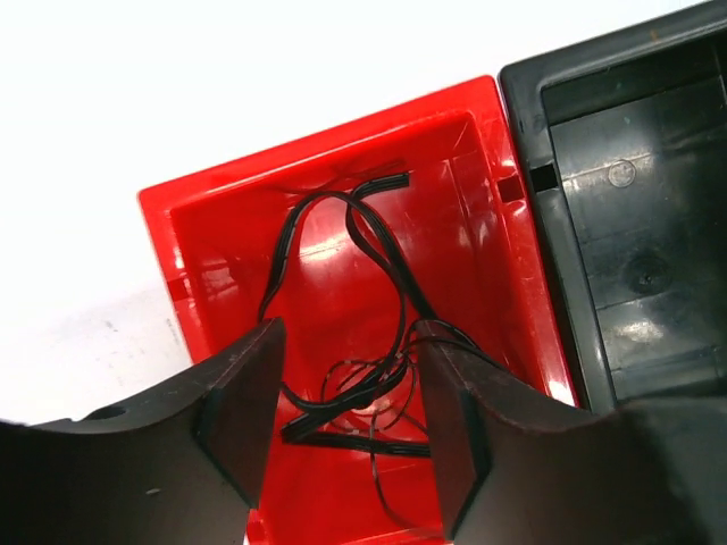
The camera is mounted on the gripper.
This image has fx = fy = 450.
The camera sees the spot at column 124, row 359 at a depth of 238 millimeters.
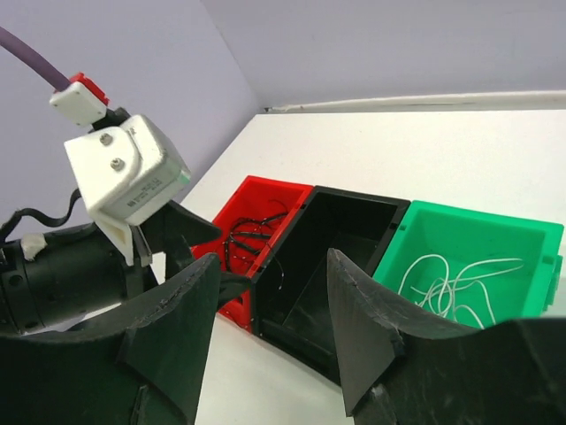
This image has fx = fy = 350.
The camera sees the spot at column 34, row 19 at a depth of 485 millimeters.
